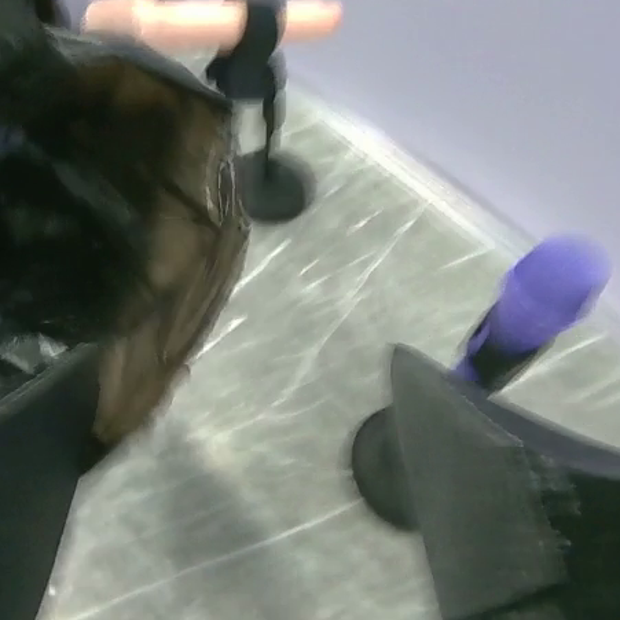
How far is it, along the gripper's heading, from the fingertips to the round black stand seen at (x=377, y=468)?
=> 11.3 cm
